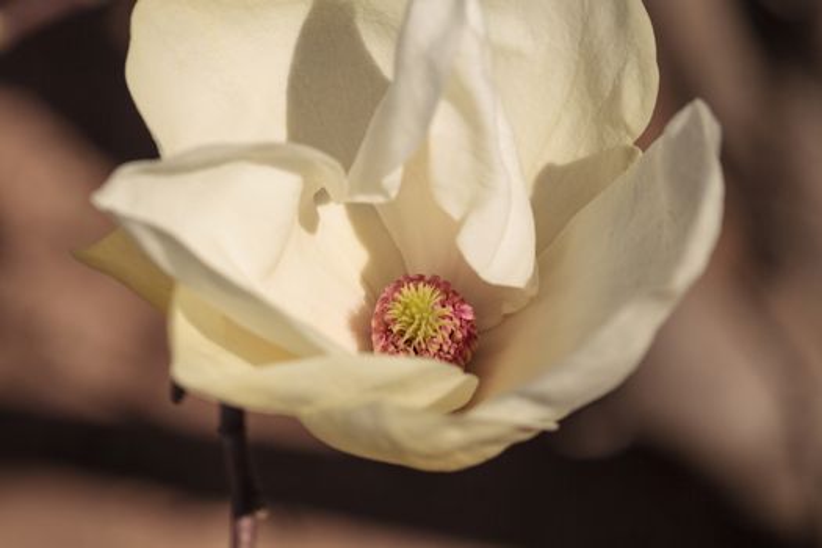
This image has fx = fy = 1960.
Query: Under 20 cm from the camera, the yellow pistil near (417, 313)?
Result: Nope.
